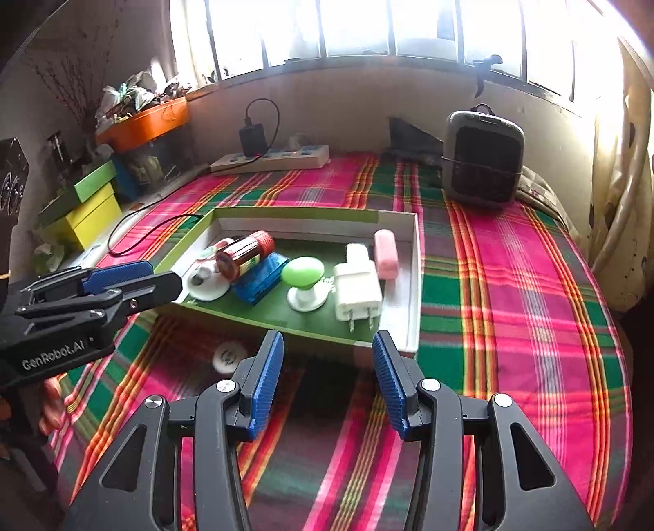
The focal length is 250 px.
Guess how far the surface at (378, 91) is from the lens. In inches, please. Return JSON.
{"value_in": 15.6}
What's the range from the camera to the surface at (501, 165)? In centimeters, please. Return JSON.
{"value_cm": 25.0}
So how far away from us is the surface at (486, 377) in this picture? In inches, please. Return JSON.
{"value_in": 5.7}
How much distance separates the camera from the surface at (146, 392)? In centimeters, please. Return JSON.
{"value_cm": 15.6}
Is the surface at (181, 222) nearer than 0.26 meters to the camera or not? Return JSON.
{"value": false}
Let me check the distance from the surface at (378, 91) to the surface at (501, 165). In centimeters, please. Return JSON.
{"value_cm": 29.2}
